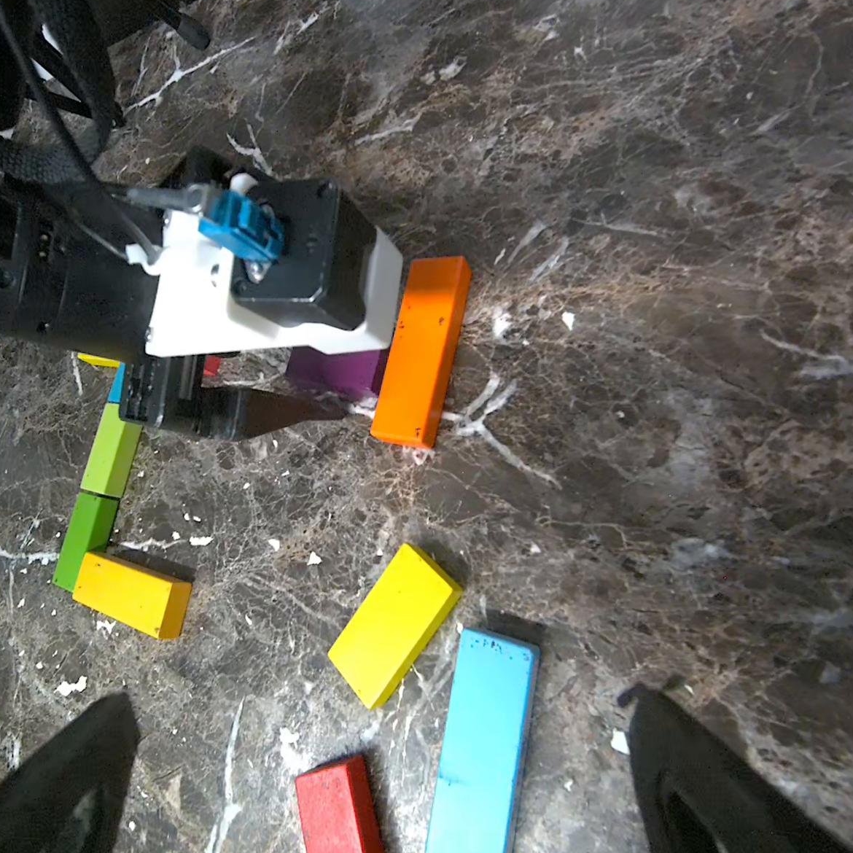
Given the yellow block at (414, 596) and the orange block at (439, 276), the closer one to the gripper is the yellow block.
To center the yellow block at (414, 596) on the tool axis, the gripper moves 1.7 cm right and 6.1 cm down.
